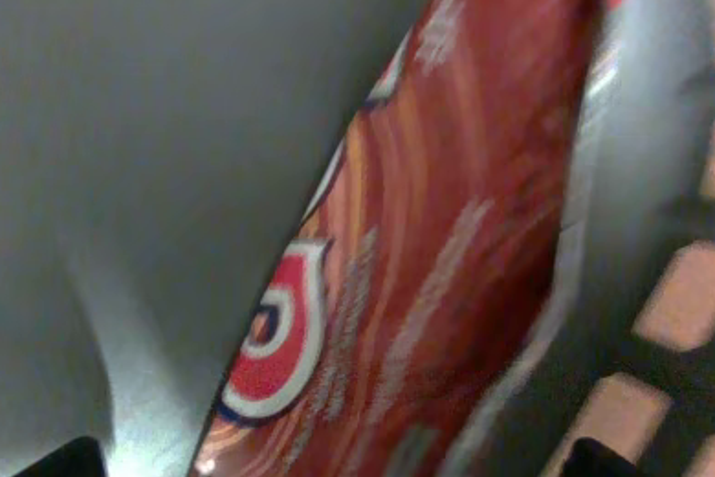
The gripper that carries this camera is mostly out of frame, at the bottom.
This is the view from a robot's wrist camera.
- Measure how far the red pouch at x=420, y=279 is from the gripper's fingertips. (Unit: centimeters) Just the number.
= 4
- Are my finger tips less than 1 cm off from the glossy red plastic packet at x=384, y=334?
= no
